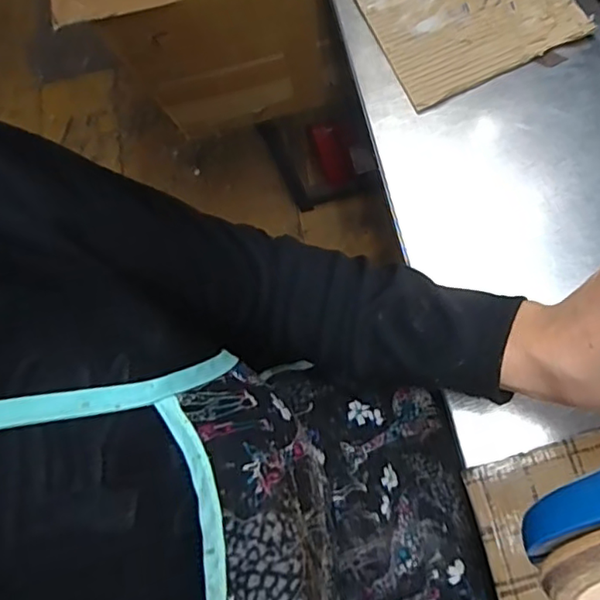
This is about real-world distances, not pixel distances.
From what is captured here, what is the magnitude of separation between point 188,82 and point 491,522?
712 millimetres

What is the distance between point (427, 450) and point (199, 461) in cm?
28.0

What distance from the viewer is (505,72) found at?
46.5 cm

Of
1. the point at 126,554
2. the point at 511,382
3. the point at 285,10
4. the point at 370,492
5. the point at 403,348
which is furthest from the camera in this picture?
the point at 285,10

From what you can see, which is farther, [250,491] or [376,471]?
[376,471]

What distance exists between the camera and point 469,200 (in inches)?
17.70

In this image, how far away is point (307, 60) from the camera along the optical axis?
32.29 inches

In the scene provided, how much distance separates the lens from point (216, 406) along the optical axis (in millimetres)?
245

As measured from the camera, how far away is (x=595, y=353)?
0.25 metres

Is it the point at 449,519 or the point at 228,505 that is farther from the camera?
the point at 449,519

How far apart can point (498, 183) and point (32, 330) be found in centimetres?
36.2

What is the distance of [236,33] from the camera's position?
2.452 feet

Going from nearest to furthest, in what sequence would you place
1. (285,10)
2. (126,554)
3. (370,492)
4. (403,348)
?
(126,554) → (403,348) → (370,492) → (285,10)

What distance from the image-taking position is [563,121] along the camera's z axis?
0.44m

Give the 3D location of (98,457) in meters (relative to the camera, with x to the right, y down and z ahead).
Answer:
(-0.058, 0.045, 0.194)

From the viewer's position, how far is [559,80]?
0.45 metres

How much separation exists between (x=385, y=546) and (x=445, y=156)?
0.29 m

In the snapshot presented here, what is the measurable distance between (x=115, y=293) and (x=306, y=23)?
649 mm

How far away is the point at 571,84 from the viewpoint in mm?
445

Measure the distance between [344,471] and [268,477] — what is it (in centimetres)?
17.4

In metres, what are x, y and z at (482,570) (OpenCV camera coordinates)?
(0.143, 0.203, 0.450)

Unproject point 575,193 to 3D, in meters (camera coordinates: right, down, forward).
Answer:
(0.223, -0.086, 0.424)

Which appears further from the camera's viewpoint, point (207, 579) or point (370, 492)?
point (370, 492)
